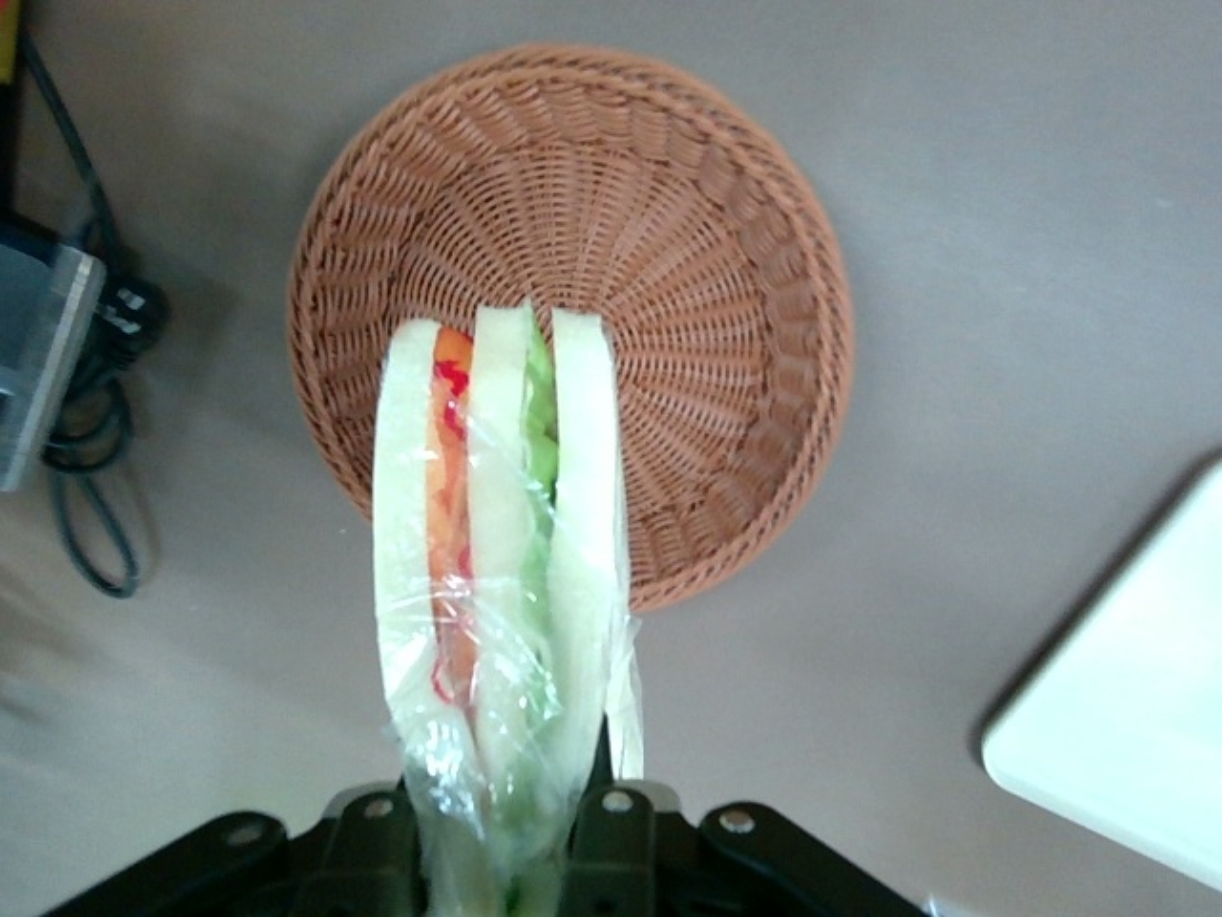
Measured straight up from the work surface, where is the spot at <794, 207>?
5.9 centimeters

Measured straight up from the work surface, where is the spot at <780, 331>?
2.2 centimeters

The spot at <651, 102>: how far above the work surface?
4.8 centimeters

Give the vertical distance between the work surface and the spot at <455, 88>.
5.4 centimeters

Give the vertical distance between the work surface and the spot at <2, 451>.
8.5 centimeters

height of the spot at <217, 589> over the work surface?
0.0 centimeters

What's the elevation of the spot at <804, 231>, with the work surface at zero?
6.0 centimeters

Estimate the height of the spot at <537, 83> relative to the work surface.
4.7 centimeters

